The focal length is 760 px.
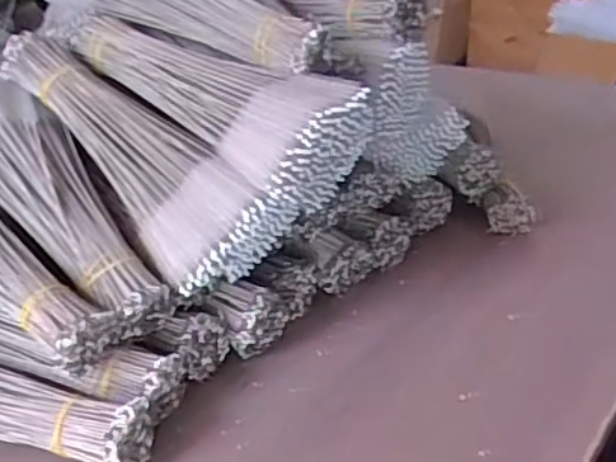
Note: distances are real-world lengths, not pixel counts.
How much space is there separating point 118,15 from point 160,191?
0.18 m

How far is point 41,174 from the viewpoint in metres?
0.54

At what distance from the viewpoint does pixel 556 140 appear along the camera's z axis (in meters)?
1.02

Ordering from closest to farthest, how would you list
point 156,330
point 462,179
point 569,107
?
point 156,330
point 462,179
point 569,107

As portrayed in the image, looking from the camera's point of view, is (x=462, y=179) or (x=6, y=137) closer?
(x=6, y=137)

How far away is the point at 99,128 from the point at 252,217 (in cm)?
14.1

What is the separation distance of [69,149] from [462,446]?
340 millimetres

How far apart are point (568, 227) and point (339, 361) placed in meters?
0.32

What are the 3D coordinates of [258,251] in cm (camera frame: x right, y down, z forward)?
(-3.5, 1.5, 53.7)

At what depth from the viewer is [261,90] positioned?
521 mm

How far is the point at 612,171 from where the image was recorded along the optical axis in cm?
96.7

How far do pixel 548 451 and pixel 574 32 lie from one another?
2.06 meters

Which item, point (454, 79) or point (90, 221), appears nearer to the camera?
point (90, 221)

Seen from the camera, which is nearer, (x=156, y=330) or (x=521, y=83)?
(x=156, y=330)

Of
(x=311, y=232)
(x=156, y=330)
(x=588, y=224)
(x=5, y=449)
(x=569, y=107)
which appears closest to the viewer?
(x=5, y=449)

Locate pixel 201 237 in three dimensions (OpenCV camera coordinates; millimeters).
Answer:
(-68, 4, 480)

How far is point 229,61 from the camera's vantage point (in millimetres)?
556

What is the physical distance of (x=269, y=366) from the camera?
53.3cm

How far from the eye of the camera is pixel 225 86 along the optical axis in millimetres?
530

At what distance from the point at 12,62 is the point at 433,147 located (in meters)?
0.36

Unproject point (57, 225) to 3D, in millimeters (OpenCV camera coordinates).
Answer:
(-173, -4, 516)

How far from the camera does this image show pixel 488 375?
0.52 meters

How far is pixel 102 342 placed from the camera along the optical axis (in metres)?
0.46
